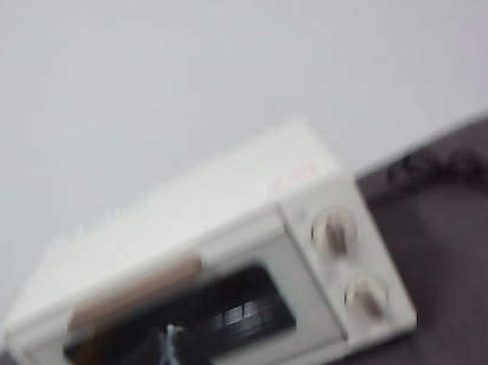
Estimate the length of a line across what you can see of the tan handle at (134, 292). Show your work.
Actual span ≈ 13.2 cm
Edges: (68, 323), (201, 261)
Span in pixels = √((201 − 68)² + (323 − 261)²) = 147 px
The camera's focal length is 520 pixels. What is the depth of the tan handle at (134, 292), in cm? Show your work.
Depth = focal length × actual span / span in pixels = 520 × 13.2 / 147 = 46.7 cm
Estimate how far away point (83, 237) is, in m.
0.626
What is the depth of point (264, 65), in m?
0.795
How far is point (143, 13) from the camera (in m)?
0.761
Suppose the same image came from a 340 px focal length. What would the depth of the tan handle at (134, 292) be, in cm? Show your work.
Depth = focal length × actual span / span in pixels = 340 × 13.2 / 147 = 30.5 cm
